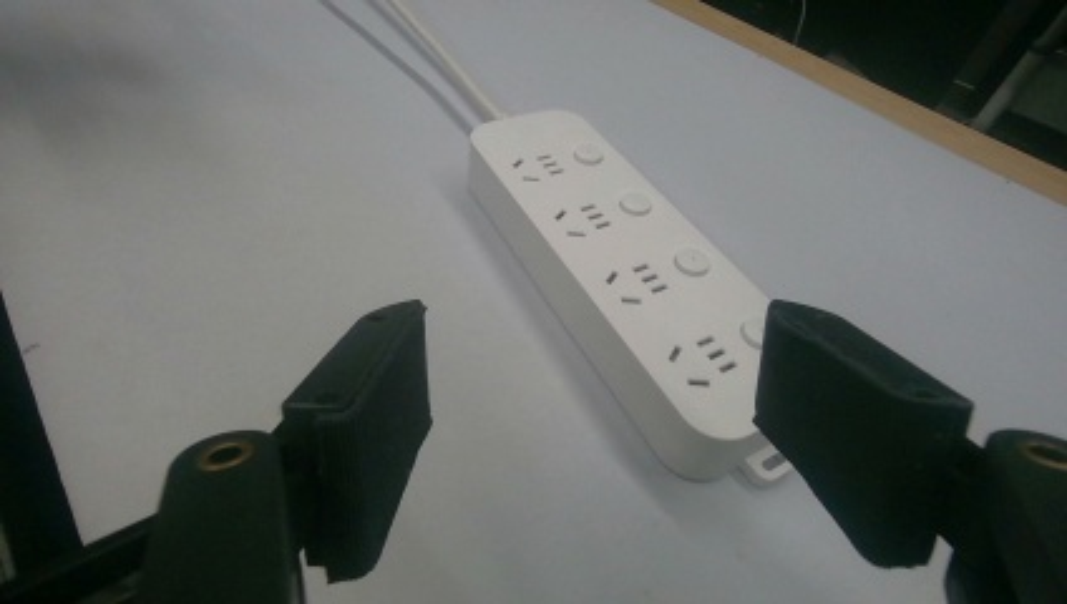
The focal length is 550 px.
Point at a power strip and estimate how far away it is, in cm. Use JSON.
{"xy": [630, 275], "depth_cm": 22.4}
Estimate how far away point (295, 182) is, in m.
0.292
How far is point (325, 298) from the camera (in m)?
0.241
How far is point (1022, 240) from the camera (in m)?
0.326
